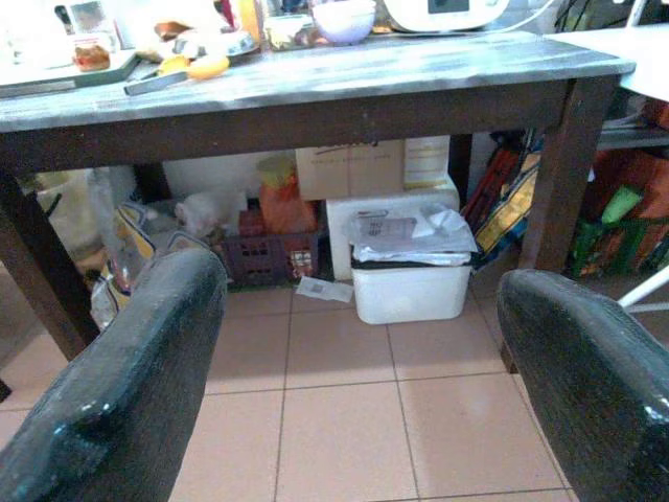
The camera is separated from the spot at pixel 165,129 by 65.0 cm.
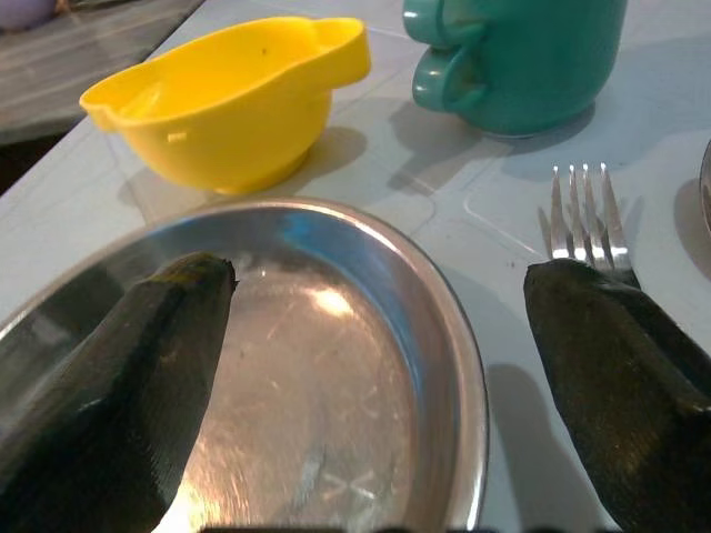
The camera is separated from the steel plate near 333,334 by 14.5 cm.
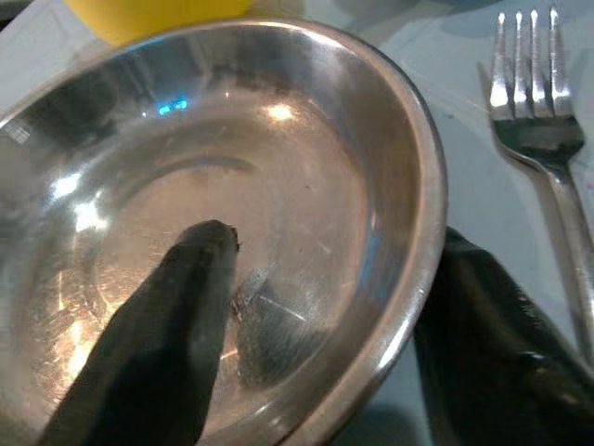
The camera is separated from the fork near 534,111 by 11.3 cm.
